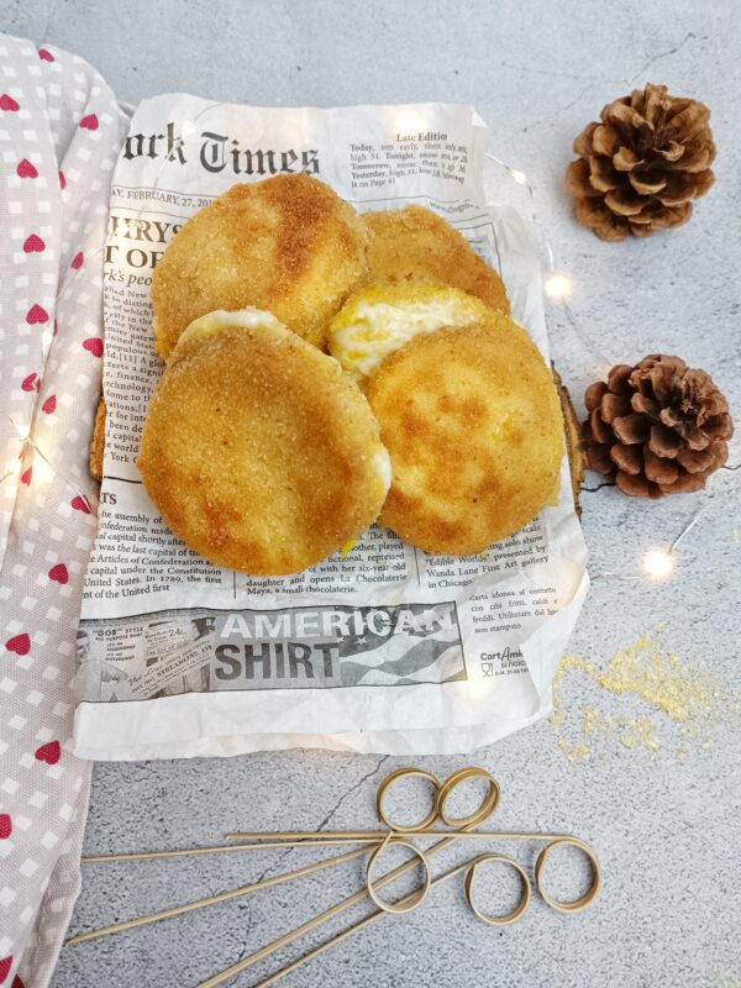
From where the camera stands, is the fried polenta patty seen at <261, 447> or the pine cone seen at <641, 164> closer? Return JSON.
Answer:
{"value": "fried polenta patty"}
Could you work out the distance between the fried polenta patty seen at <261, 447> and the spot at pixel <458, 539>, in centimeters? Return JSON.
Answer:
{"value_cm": 7.0}
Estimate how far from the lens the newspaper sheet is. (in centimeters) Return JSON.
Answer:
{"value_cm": 45.2}
